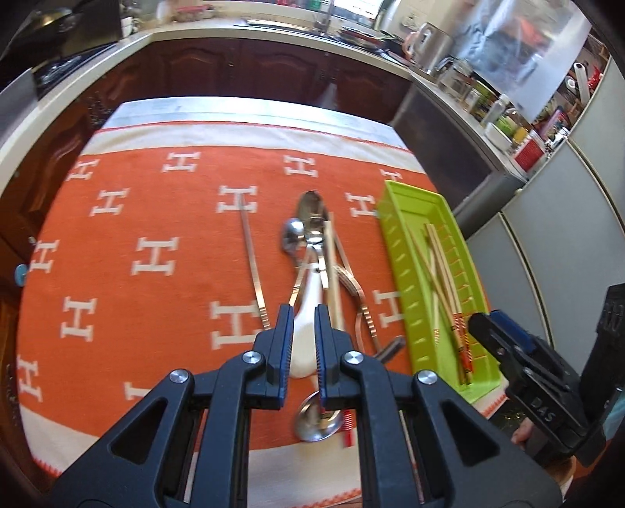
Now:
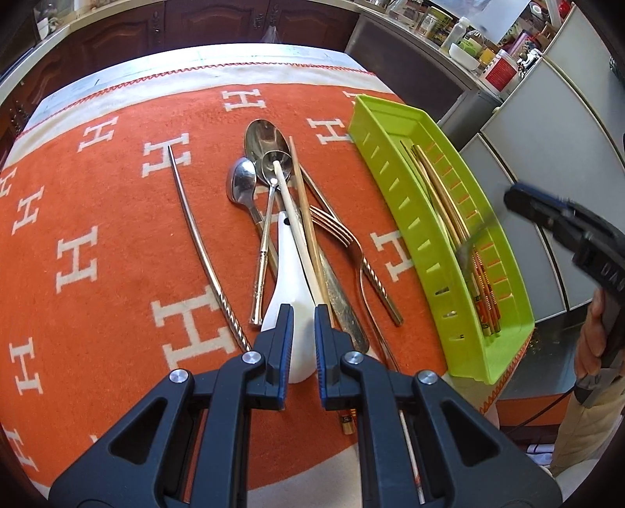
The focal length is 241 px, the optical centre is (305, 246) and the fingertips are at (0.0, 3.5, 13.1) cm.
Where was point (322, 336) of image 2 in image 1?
[321, 335]
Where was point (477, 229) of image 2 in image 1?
[465, 299]
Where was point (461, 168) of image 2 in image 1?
[461, 248]
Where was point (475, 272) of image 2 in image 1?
[456, 333]
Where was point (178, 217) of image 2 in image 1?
[241, 249]
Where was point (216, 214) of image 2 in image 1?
[268, 255]
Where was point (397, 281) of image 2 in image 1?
[386, 327]
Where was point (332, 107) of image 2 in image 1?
[368, 184]
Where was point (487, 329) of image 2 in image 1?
[461, 379]
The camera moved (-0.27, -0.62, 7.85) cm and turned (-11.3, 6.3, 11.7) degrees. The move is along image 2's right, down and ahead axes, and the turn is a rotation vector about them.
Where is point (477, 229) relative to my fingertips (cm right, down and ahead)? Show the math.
Same point in image 1: (465, 299)
Lens distortion: significant, but it mostly cancels in the depth
Corrected for the turn = (465, 299) rotated by (11.3, -6.3, -11.7) degrees = (430, 221)
Shift in x = 430 - 477 = -47 px
Pixels from centre = 430 - 305 = 125 px
Depth = (focal length * move right - pixels from centre * move ahead) / shift = (241 * (-0.27) - 125 * 7.85) / (-47) = (-65.07 - 981.25) / (-47) = -1046.32 / (-47) = 22.3 cm
Right of the camera: about 19.5 cm
Down from the camera: about -1.9 cm
Offset = (right, down, depth) - fingertips = (19.5, -1.9, 22.3) - (0.0, 3.5, 13.1) = (19.5, -5.4, 9.2) cm
Between the fingers? no
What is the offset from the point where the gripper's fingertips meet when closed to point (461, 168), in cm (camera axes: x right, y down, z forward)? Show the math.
Same point in image 1: (461, 248)
Lens distortion: too large to triangulate
Estimated depth: about 23.3 cm
Right of the camera: about 18.7 cm
Down from the camera: about -9.3 cm
Offset = (right, down, depth) - fingertips = (18.7, -9.3, 23.3) - (0.0, 3.5, 13.1) = (18.7, -12.8, 10.2) cm
Between the fingers? no
